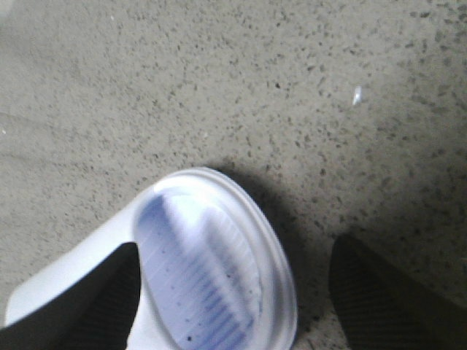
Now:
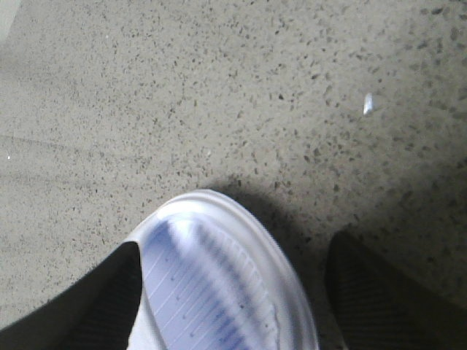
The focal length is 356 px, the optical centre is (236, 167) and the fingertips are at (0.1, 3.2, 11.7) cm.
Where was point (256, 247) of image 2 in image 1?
[247, 222]
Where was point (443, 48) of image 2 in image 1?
[427, 48]
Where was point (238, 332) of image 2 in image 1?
[224, 300]
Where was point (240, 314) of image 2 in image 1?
[226, 283]
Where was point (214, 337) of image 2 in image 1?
[201, 305]
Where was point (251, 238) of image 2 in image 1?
[243, 213]
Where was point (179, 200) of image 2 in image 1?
[175, 176]
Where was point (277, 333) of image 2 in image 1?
[261, 296]
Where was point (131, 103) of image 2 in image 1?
[132, 84]
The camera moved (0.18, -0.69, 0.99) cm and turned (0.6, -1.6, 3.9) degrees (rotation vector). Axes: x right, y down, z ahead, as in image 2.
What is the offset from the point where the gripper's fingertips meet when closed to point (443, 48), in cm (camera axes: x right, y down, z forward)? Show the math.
Same point in image 1: (427, 48)
Lens distortion: small
With the camera's turn undone = (427, 48) rotated by (-0.6, 1.6, -3.9) degrees = (431, 37)
Disparity in x = 431 - 443 = -12 px
Pixels from centre = 431 - 236 = 195 px
Depth = (focal length * move right - pixels from centre * move ahead) / disparity = (356 * 0.18 - 195 * 0.99) / (-12) = (64.08 - 193.05) / (-12) = -128.97 / (-12) = 10.7 cm
Right of the camera = (x - centre x) * depth / focal length = (443 - 236) * 10.7 / 356 = 6.2 cm
Down from the camera = (y - centre y) * depth / focal length = (48 - 167) * 10.7 / 356 = -3.6 cm
From the fingertips = (right, down, depth) - fingertips = (6.2, -3.6, 10.7) - (0.1, 3.2, 11.7) = (6.1, -6.8, -1.0) cm
Is that point where the fingertips would close? no
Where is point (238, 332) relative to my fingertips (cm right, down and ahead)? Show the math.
Same point in image 1: (224, 300)
Lens distortion: small
With the camera's turn undone = (224, 300) rotated by (-0.6, 1.6, -3.9) degrees = (243, 304)
Disparity in y = 304 - 332 = -28 px
Pixels from centre = 304 - 167 = 137 px
Depth = (focal length * move down - pixels from centre * move ahead) / disparity = (356 * (-0.69) - 137 * 0.99) / (-28) = (-245.64 - 135.63) / (-28) = -381.27 / (-28) = 13.6 cm
Right of the camera = (x - centre x) * depth / focal length = (238 - 236) * 13.6 / 356 = 0.1 cm
Down from the camera = (y - centre y) * depth / focal length = (332 - 167) * 13.6 / 356 = 6.3 cm
From the fingertips = (right, down, depth) - fingertips = (0.1, 6.3, 13.6) - (0.1, 3.2, 11.7) = (0.0, 3.1, 1.9) cm
Is that point where the fingertips would close? no
